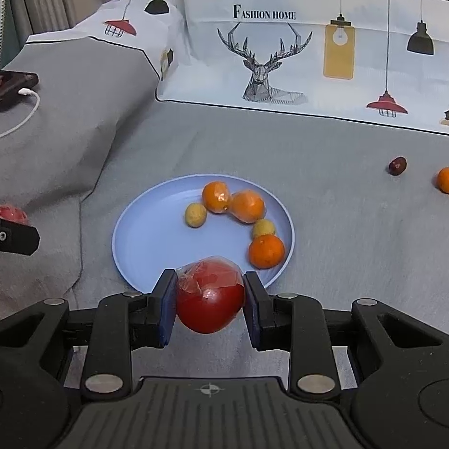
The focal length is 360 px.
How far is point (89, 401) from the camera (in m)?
0.053
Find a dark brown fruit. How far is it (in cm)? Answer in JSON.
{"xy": [397, 166], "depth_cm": 46.3}
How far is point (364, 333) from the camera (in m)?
0.077
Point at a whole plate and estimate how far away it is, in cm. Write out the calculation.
Position in the image: (154, 240)
Edges: (112, 236), (293, 228)
Apparent size = sqrt((293 - 112)^2 + (236 - 228)^2) = 181 px
Physical size ≈ 20.2 cm
Distance from the camera = focal length * physical size / apparent size = 360 * 20.2 / 181 = 40.2 cm
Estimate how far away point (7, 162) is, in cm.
35.7
